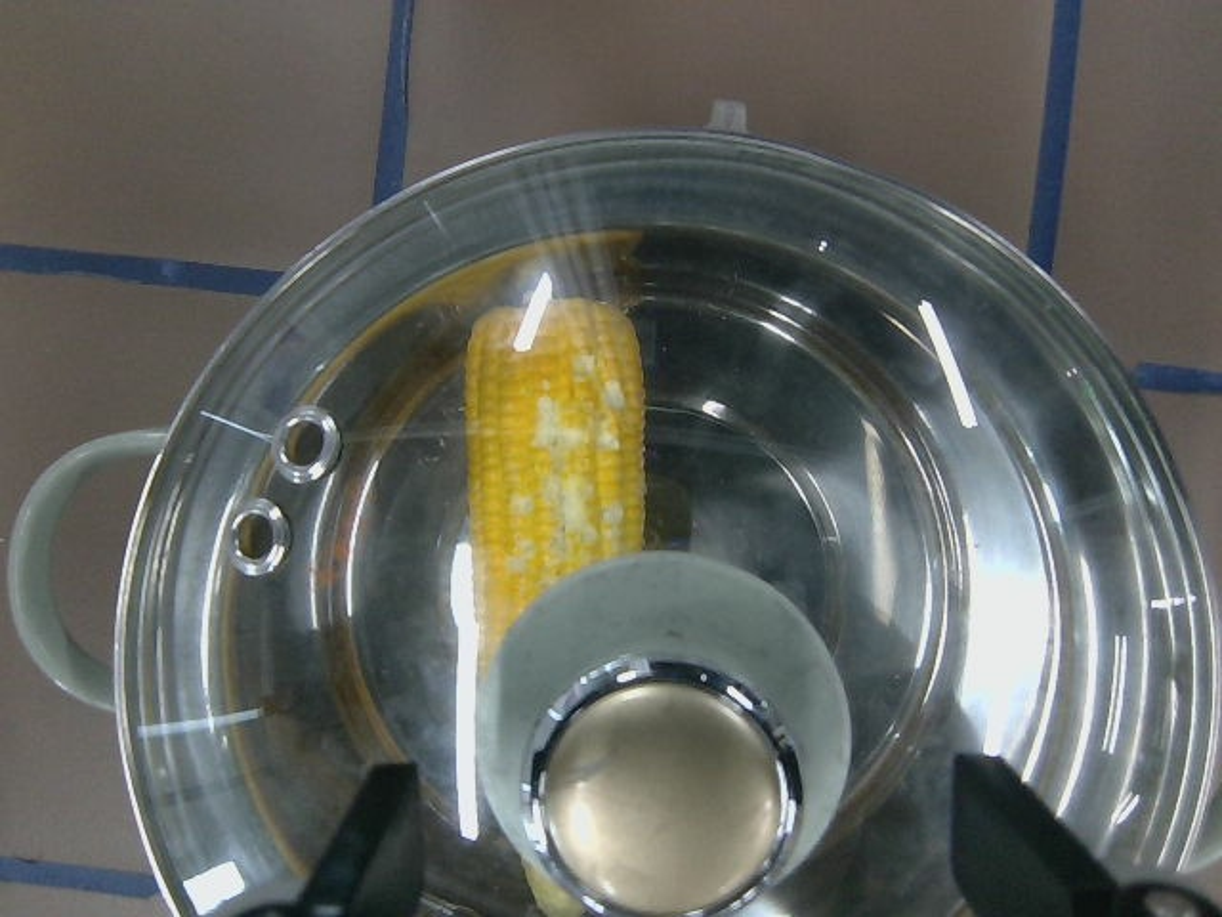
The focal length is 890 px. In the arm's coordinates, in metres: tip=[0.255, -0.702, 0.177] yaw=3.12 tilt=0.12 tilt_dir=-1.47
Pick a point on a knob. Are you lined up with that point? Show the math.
Knob: pixel (665, 763)
Going straight down, the gripper lands at: (680, 778)
Gap right in the picture ~ -0.003 m
Gap up in the picture ~ 0.008 m
Picture right, in the arm's axes = (cos(yaw), sin(yaw)) = (cos(3.12), sin(3.12)) = (-1.000, 0.022)
Picture up, in the arm's axes = (-sin(yaw), cos(yaw)) = (-0.022, -1.000)
Move = gap right * picture right + gap up * picture up = -0.003 * (-1.000, 0.022) + 0.008 * (-0.022, -1.000) = (0.003, -0.008) m
Goal = tip + move = (0.255, -0.702) + (0.003, -0.008) = (0.258, -0.710) m
Distance to move = sqrt(0.003**2 + (-0.008)**2) = 0.009 m
Lined up (within 0.02 m)? 0.009 < 0.02, so yes
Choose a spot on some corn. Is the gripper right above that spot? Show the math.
Corn: pixel (552, 461)
Going straight down, the gripper lands at: (680, 778)
Gap right in the picture ~ -0.027 m
Gap up in the picture ~ 0.058 m
Picture right, in the arm's axes = (cos(yaw), sin(yaw)) = (cos(3.12), sin(3.12)) = (-1.000, 0.022)
Picture up, in the arm's axes = (-sin(yaw), cos(yaw)) = (-0.022, -1.000)
Move = gap right * picture right + gap up * picture up = -0.027 * (-1.000, 0.022) + 0.058 * (-0.022, -1.000) = (0.026, -0.059) m
Goal = tip + move = (0.255, -0.702) + (0.026, -0.059) = (0.281, -0.761) m
Distance to move = sqrt(0.026**2 + (-0.059)**2) = 0.064 m
Lined up (within 0.02 m)? 0.064 >= 0.02, so no
